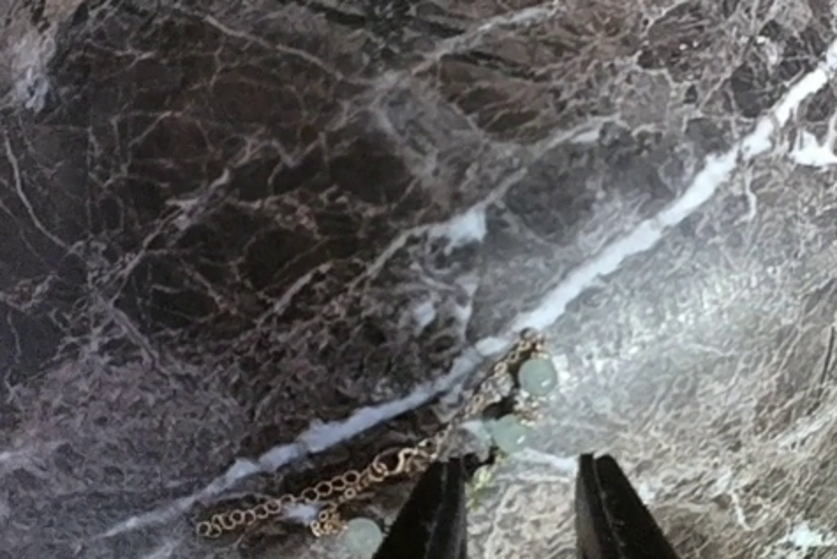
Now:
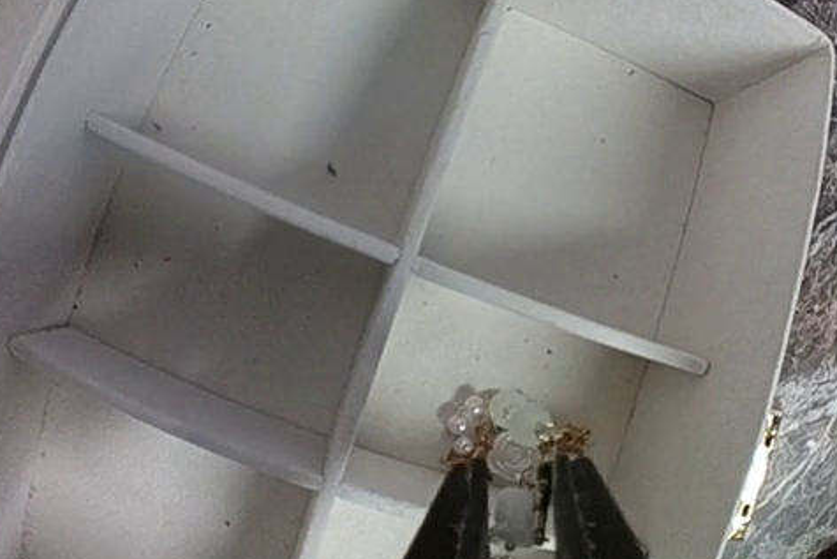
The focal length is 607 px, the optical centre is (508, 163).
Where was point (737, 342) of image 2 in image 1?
out of view
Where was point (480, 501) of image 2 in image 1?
on the gripper
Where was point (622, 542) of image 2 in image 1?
on the gripper
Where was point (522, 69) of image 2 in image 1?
out of view
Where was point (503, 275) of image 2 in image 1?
out of view
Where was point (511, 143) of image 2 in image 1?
out of view
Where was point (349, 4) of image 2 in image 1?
out of view
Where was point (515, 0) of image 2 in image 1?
out of view
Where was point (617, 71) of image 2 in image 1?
out of view
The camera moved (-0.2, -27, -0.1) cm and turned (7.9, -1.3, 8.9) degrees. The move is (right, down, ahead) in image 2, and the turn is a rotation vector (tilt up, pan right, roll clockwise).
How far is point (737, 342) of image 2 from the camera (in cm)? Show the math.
Match in image 1: out of view, so can't triangulate
Estimated depth ≈ 13.5 cm
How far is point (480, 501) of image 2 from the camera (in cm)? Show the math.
Match in image 1: it moves with the camera, so can't triangulate
Estimated depth ≈ 8.0 cm
